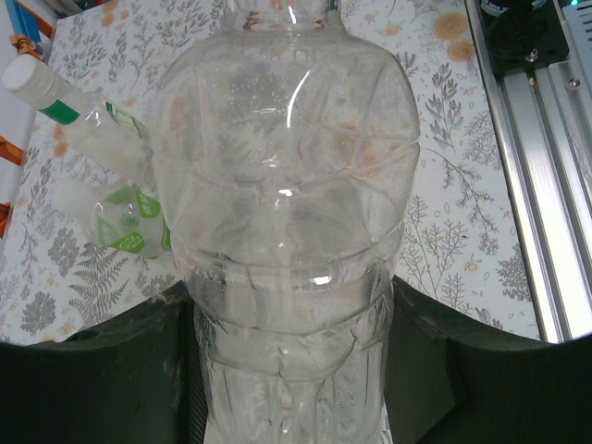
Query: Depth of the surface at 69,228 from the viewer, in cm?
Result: About 53.0 centimeters.
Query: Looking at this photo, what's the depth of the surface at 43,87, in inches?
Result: Approximately 13.0 inches.
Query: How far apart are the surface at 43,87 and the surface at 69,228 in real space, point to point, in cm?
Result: The distance is about 26.0 centimeters.
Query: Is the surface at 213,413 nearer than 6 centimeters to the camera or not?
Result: No
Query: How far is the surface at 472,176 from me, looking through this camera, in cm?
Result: Around 37.3 centimeters.
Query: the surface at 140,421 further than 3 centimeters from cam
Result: Yes
